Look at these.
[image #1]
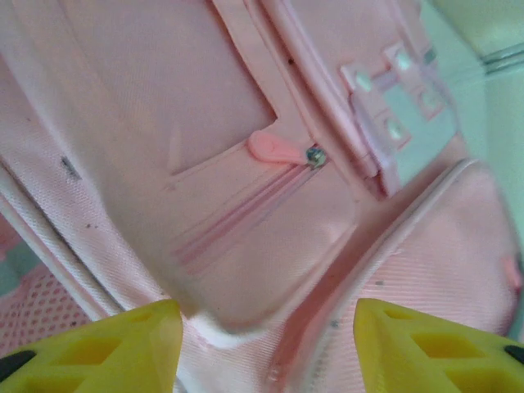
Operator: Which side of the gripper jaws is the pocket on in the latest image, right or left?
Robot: right
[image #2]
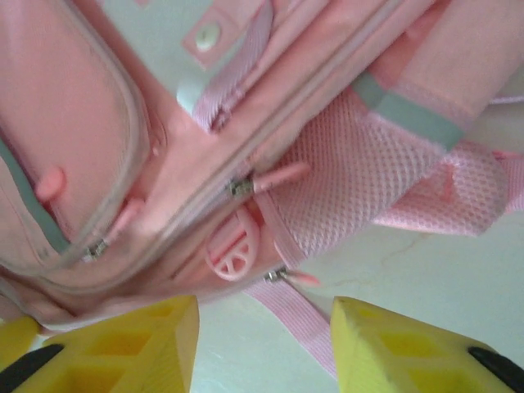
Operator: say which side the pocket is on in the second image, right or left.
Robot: left
